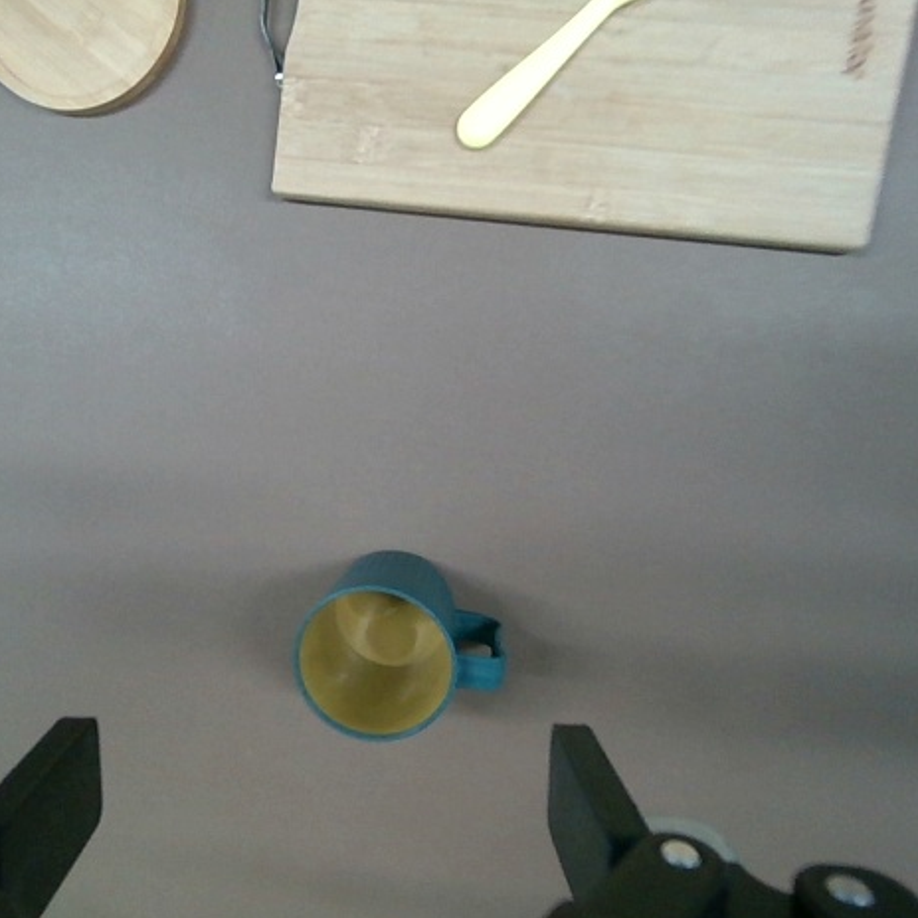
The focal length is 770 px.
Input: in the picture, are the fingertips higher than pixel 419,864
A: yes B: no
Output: A
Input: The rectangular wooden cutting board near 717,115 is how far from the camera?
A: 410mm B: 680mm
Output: A
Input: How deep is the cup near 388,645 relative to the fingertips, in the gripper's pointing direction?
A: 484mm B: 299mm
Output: B
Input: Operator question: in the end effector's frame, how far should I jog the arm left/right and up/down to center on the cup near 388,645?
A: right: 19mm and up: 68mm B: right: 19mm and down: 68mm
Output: B
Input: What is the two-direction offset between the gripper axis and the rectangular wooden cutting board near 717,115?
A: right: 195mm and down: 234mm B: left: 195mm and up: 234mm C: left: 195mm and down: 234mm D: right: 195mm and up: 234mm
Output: D
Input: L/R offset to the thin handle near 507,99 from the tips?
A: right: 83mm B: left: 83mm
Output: A
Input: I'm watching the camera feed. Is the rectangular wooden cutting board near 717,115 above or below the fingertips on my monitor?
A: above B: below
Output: A
